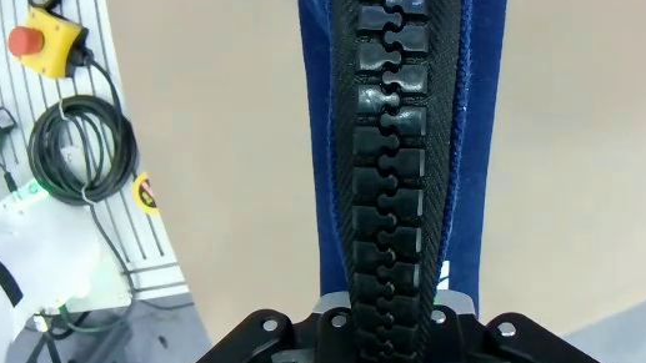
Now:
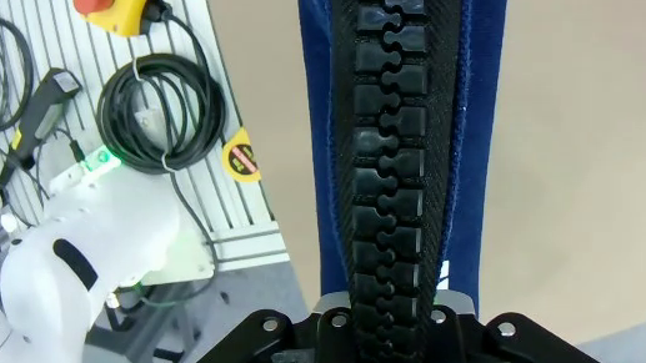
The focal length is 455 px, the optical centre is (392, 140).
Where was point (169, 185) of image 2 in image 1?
[89, 216]
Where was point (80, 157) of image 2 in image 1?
[13, 188]
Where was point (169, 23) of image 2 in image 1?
[90, 67]
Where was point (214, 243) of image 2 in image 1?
[130, 273]
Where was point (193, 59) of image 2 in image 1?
[110, 101]
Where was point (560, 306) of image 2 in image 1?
hidden
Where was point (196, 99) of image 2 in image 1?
[112, 137]
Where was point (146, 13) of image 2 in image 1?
[71, 57]
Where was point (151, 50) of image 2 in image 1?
[76, 92]
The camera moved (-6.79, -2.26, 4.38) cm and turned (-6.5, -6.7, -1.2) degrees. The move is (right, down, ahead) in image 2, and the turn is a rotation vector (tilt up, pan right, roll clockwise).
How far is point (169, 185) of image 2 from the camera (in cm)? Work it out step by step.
Same point in image 1: (89, 216)
Lens distortion: too large to triangulate
Estimated depth ~ 52.2 cm
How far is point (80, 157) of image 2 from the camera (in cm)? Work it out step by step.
Same point in image 1: (13, 188)
Lens distortion: too large to triangulate
Estimated depth ~ 47.9 cm
